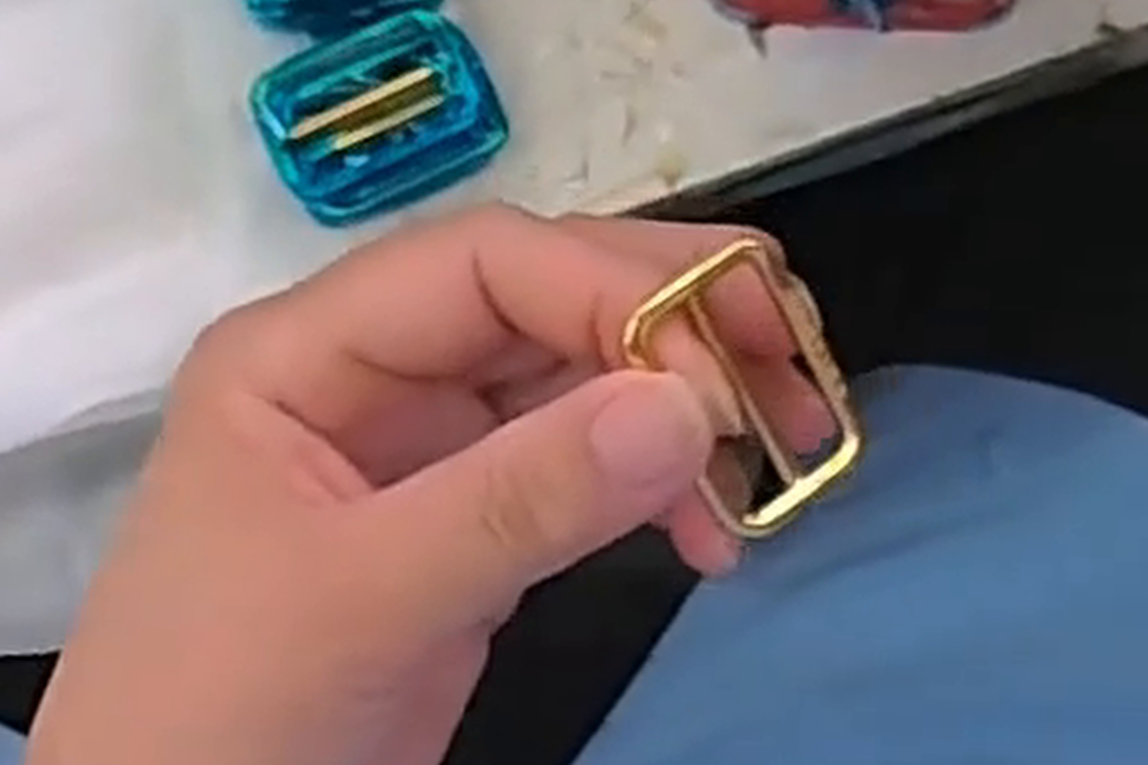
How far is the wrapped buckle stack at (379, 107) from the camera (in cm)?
36.4
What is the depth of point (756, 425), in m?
0.268
